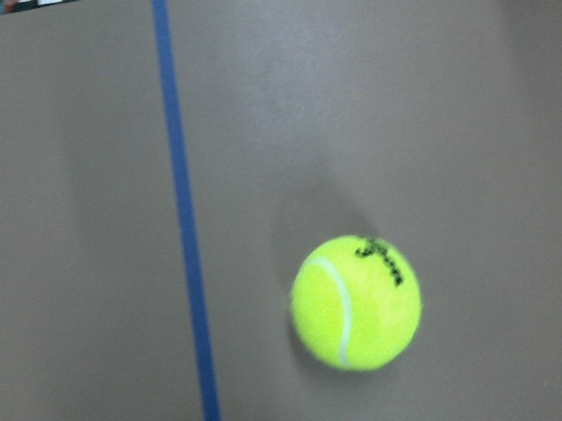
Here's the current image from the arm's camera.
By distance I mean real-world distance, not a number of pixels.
How far is the point at column 7, row 176 away from the point at column 262, row 216?
0.168 meters.

Give me the depth of the point at column 264, row 97.
0.274 meters.

Where along the depth axis is the point at column 457, row 139, counting from the camera?
0.275 meters.

Give the depth of the point at column 555, row 110 relative to the camera.
0.280 meters.

